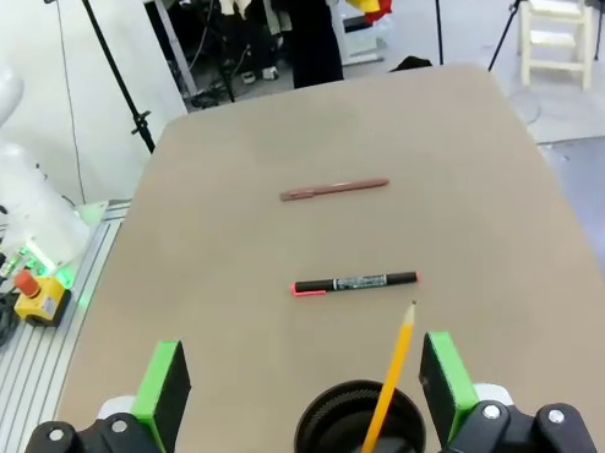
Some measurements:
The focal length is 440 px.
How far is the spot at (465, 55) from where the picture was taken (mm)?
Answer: 2626
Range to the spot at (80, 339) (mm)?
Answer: 485
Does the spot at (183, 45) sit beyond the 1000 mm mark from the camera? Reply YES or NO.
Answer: YES.
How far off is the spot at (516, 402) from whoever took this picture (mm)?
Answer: 330
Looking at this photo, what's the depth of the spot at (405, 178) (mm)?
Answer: 555
